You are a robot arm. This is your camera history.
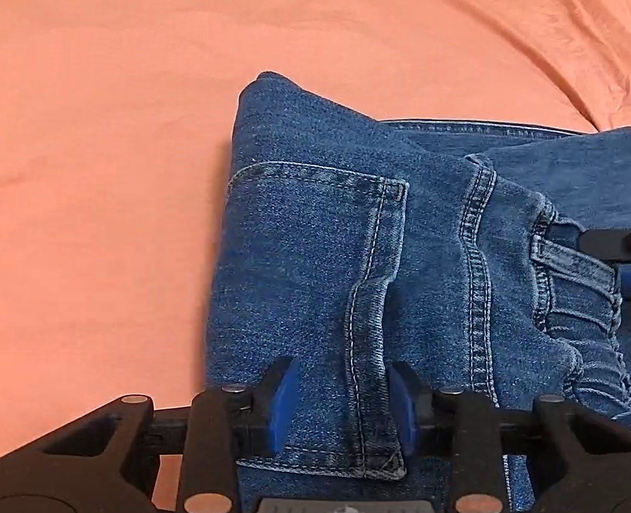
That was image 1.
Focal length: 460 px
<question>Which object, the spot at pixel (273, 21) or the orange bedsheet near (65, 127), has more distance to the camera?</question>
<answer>The spot at pixel (273, 21) lies farther out.</answer>
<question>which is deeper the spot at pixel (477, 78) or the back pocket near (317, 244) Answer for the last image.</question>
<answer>The spot at pixel (477, 78) sits farther back.</answer>
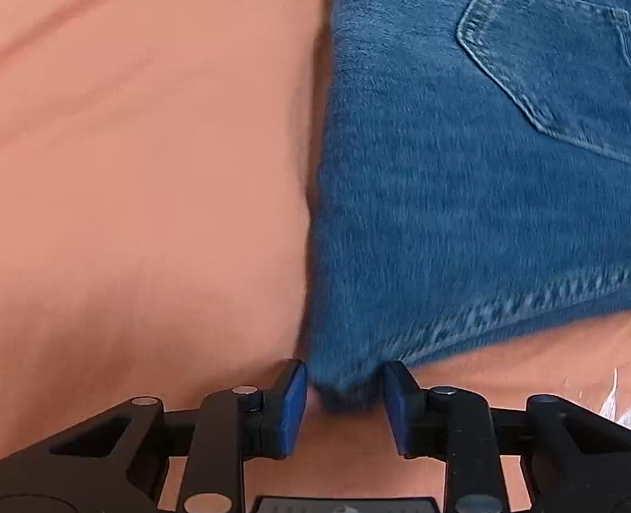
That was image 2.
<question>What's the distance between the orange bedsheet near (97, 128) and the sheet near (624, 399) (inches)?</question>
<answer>Best guess: 9.2 in.</answer>
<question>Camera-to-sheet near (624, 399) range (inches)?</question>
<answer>Approximately 6.0 in.</answer>
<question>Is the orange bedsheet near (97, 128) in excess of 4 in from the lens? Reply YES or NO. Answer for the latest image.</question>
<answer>YES</answer>
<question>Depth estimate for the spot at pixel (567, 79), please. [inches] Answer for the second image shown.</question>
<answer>Looks like 7.2 in.</answer>
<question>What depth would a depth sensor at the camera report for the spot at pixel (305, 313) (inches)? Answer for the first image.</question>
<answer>It's roughly 6.8 in from the lens.</answer>
